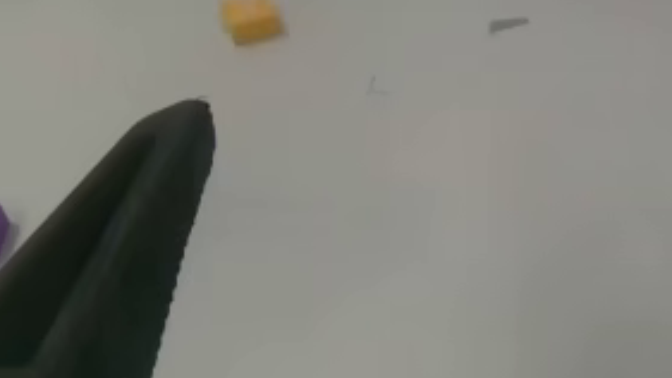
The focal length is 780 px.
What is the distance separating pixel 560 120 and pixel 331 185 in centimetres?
14.0

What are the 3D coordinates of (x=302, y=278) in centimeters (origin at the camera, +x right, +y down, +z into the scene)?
(-1.5, 4.2, 37.7)

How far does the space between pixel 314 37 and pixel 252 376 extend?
238 millimetres

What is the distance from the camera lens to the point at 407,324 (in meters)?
0.36

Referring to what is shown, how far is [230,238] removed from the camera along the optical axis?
396mm

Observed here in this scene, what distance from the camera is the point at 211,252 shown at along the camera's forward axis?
0.39m

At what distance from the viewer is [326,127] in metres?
0.45

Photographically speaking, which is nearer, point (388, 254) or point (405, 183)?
point (388, 254)

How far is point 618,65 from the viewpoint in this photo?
1.544 feet

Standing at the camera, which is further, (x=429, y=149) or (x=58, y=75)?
(x=58, y=75)

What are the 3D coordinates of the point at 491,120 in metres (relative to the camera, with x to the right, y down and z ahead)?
(0.091, -0.040, 0.443)

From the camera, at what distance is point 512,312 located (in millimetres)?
356

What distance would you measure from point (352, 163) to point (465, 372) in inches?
5.35

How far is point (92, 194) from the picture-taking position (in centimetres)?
10.4

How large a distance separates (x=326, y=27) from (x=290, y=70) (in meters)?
0.05

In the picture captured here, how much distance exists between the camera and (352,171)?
0.42 metres

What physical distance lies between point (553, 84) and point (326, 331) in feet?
0.70

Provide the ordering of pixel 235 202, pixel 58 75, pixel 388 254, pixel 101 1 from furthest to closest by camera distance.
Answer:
pixel 101 1
pixel 58 75
pixel 235 202
pixel 388 254

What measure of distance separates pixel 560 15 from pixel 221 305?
29.9 centimetres

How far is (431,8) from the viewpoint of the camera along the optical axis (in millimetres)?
517

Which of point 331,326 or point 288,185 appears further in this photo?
point 288,185

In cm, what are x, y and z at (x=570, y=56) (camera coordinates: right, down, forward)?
(14.9, -8.4, 47.8)

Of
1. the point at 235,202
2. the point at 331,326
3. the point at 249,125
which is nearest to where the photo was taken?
the point at 331,326
